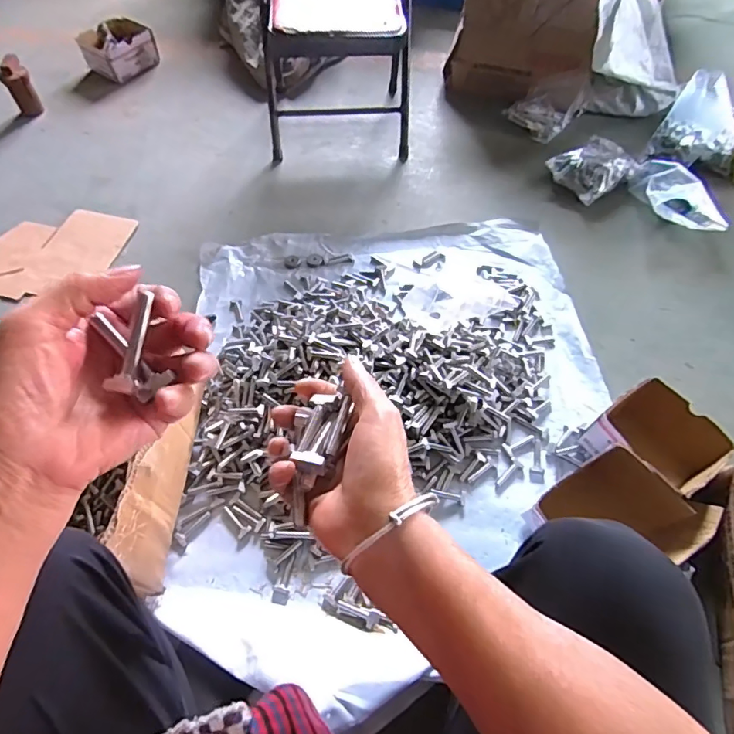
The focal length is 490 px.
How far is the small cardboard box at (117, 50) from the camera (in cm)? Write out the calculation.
Endpoints: (88, 66), (152, 32)
True span ≈ 20.6 cm
Apparent span = √((152 − 88)² + (66 − 32)²) = 72 px
Distance = focal length × true span / apparent span = 490 × 20.6 / 72 = 140.2 cm
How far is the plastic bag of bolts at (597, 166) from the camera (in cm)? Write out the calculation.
Endpoints: (560, 185), (620, 146)
True span ≈ 16.1 cm
Apparent span = √((620 − 560)² + (185 − 146)²) = 72 px
Distance = focal length × true span / apparent span = 490 × 16.1 / 72 = 109.6 cm
